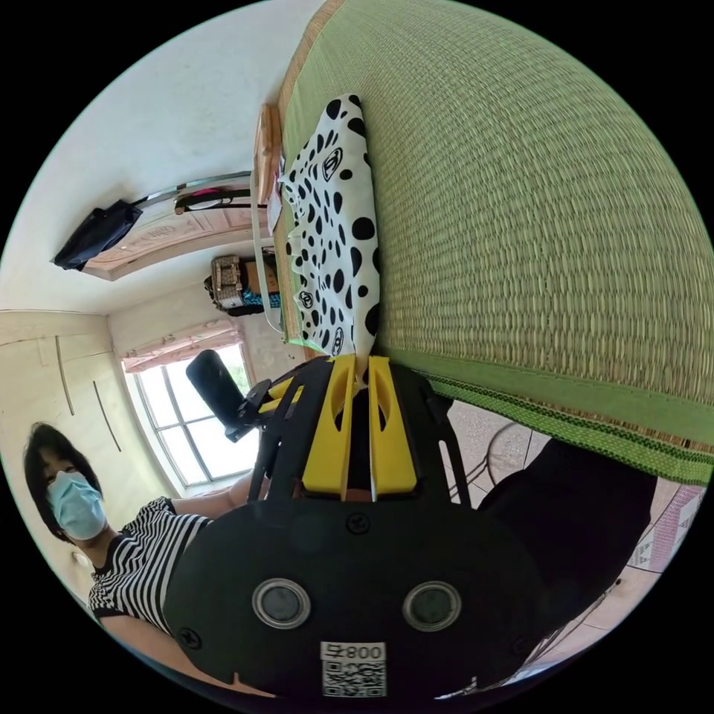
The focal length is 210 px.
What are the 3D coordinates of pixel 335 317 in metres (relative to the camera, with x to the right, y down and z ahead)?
(-0.036, -0.062, 0.298)

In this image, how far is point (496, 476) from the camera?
28.36 inches

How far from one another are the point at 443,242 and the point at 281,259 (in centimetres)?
84.1

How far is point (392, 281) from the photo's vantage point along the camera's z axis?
18.0 cm

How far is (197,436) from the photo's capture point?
298.5cm

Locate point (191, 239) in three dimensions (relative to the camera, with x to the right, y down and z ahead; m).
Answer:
(-1.666, -1.194, 1.442)

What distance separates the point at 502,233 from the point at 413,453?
0.371ft

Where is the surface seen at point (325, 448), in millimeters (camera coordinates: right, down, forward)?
(-12, 31, 70)

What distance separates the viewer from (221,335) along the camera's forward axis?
2626 millimetres

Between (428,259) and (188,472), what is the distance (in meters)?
5.15

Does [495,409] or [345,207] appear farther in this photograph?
[345,207]

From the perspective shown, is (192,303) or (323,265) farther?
(192,303)

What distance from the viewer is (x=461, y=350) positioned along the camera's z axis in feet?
0.41

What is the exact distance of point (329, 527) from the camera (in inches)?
1.69

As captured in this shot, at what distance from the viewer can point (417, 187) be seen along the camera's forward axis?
0.12 meters

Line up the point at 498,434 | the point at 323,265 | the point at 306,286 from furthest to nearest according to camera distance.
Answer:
the point at 498,434
the point at 306,286
the point at 323,265

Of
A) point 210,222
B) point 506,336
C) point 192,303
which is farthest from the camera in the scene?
point 192,303

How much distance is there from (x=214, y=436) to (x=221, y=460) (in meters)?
0.55

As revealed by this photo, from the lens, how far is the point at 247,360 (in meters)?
2.94

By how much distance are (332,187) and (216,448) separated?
4.41 metres

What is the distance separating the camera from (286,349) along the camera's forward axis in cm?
314.6

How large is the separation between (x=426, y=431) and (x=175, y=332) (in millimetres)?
3605

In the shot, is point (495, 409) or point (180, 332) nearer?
point (495, 409)
